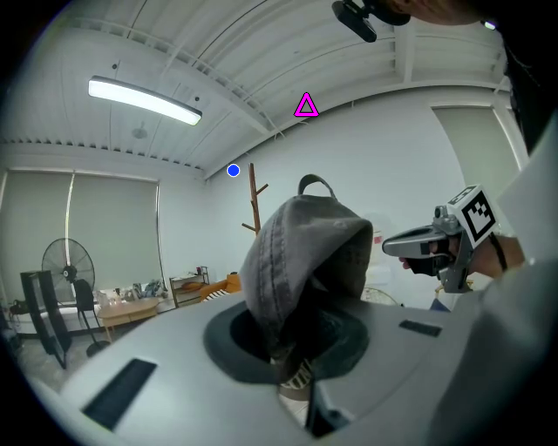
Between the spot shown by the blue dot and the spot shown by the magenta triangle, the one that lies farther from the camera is the spot shown by the blue dot.
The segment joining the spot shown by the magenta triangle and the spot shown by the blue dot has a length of 168 cm.
